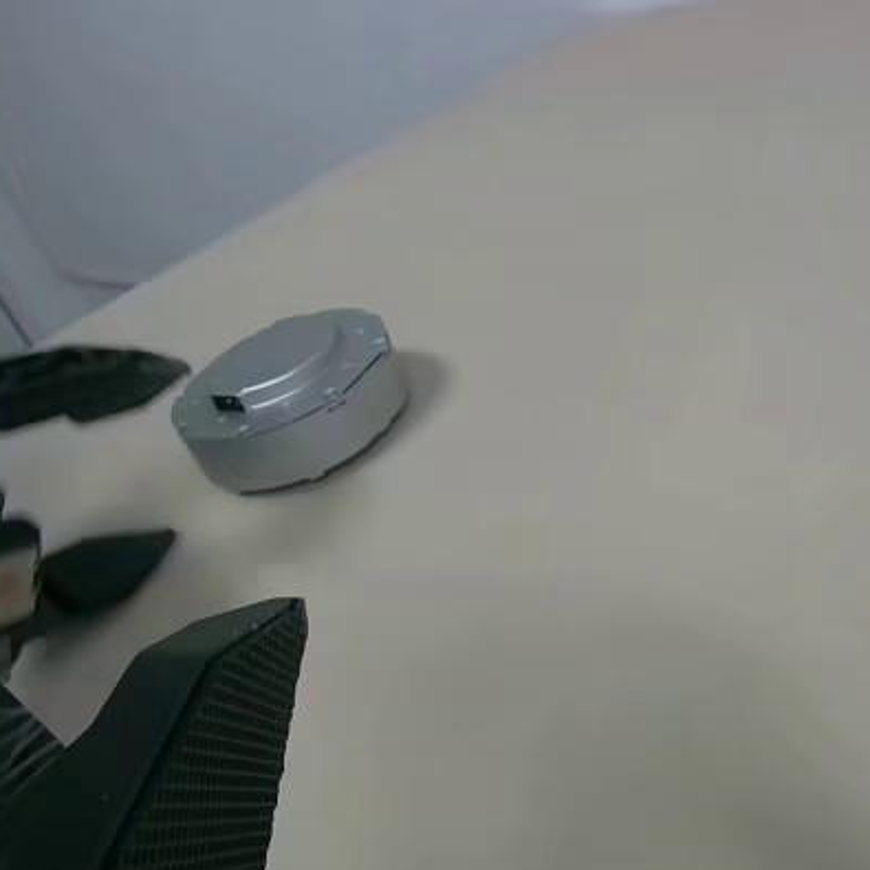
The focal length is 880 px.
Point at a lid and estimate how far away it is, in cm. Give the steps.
Location: (289, 395)
Endpoints: (178, 426), (383, 324)
Apparent size = √((383 − 178)² + (426 − 324)²) = 229 px
Physical size ≈ 9.1 cm
Depth = focal length × physical size / apparent size = 880 × 9.1 / 229 = 35.0 cm
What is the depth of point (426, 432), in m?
0.349
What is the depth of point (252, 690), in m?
0.083
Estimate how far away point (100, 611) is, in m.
0.325
